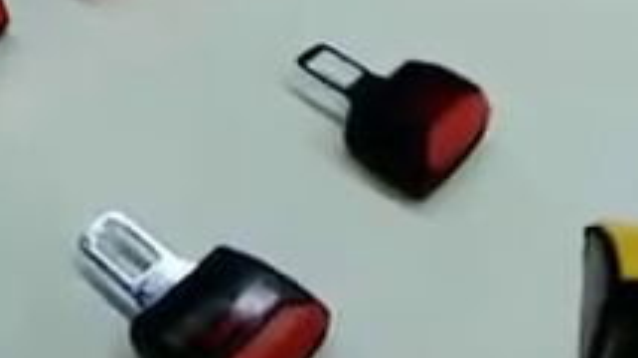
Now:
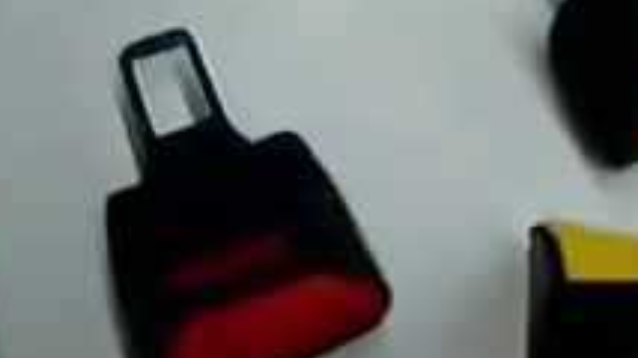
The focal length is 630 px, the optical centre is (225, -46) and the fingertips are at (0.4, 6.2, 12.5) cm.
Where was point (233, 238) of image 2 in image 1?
[227, 308]
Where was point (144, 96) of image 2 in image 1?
[109, 264]
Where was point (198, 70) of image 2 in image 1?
[135, 237]
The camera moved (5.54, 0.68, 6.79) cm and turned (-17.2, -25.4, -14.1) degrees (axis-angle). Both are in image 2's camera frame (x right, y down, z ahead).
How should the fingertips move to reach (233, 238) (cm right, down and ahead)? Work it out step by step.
In image 1: (227, 308)
Lens distortion: too large to triangulate
Depth ≈ 10.7 cm
Right of the camera ≈ 0.1 cm
Down from the camera ≈ 5.2 cm
From the fingertips = (right, down, depth) - fingertips = (0.1, 5.2, 10.7) - (0.4, 6.2, 12.5) = (-0.3, -1.0, -1.8) cm
Between the fingers? yes
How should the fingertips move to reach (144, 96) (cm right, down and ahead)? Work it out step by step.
In image 1: (109, 264)
Lens distortion: too large to triangulate
Depth ≈ 16.2 cm
Right of the camera = (x - centre x) · depth / focal length = (144 - 225) · 16.2 / 630 = -2.1 cm
Down from the camera = (y - centre y) · depth / focal length = (96 - (-46)) · 16.2 / 630 = 3.7 cm
From the fingertips = (right, down, depth) - fingertips = (-2.1, 3.7, 16.2) - (0.4, 6.2, 12.5) = (-2.5, -2.5, 3.7) cm
Between the fingers? no
